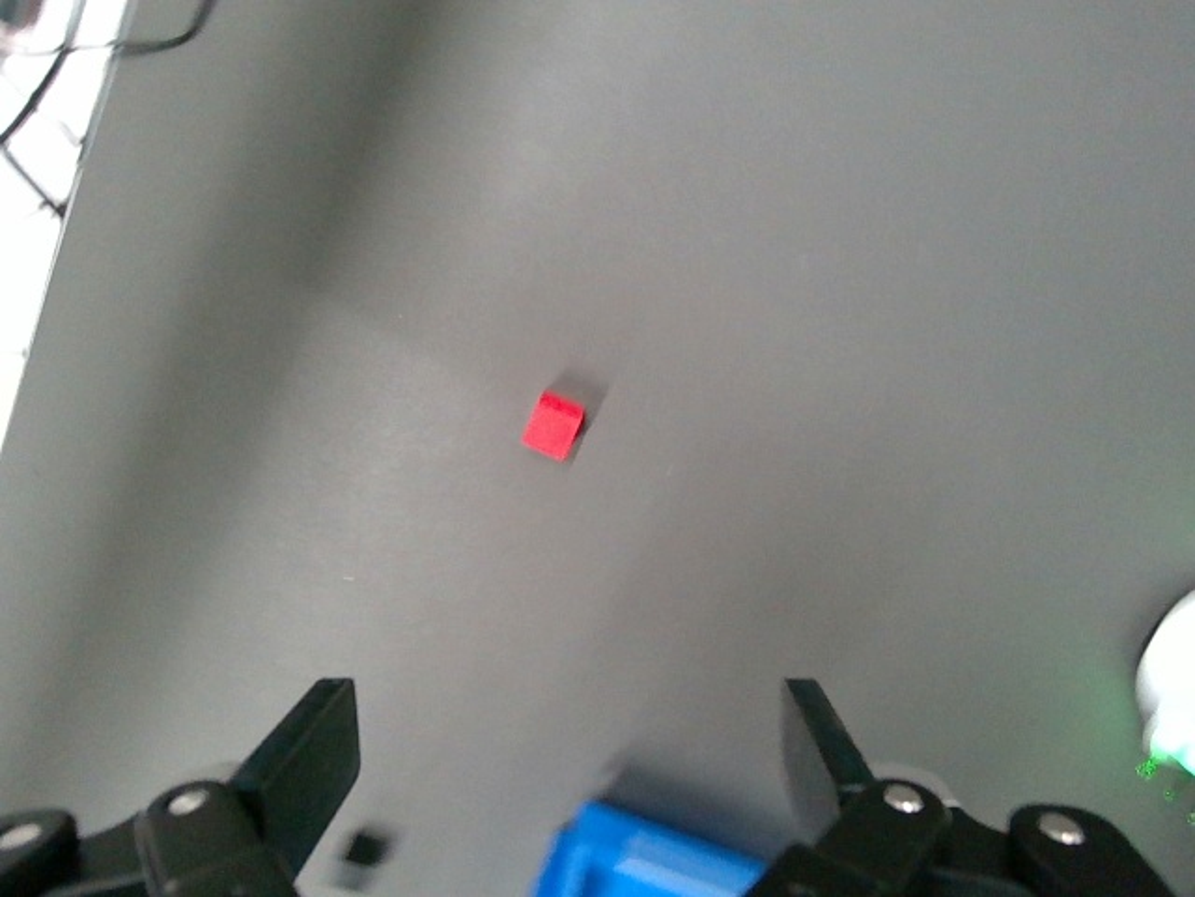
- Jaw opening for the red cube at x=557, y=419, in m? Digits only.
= 0.038
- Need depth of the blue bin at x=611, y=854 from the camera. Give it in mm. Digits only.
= 615
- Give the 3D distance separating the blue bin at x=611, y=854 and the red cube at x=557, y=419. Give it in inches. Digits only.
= 14.8
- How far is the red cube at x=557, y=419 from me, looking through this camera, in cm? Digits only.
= 56.1
